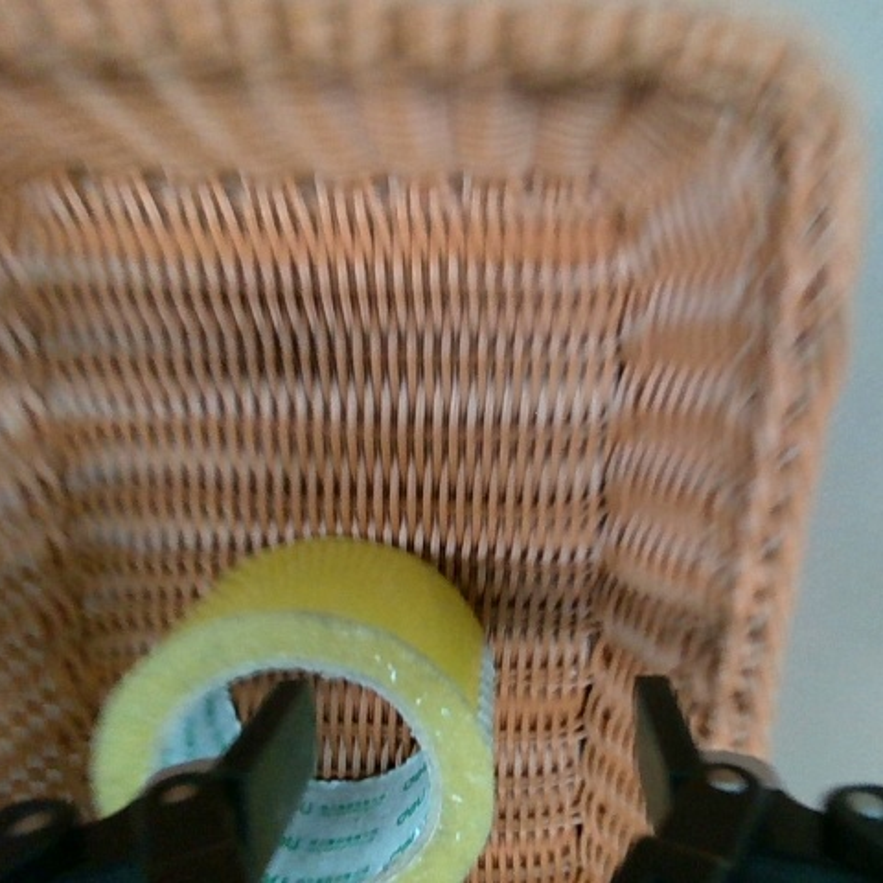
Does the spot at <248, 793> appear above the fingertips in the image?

no

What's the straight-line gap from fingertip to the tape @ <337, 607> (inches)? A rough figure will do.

approximately 2 in

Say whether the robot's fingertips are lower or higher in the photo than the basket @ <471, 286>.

lower

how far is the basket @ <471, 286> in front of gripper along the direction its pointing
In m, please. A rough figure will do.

approximately 0.05 m

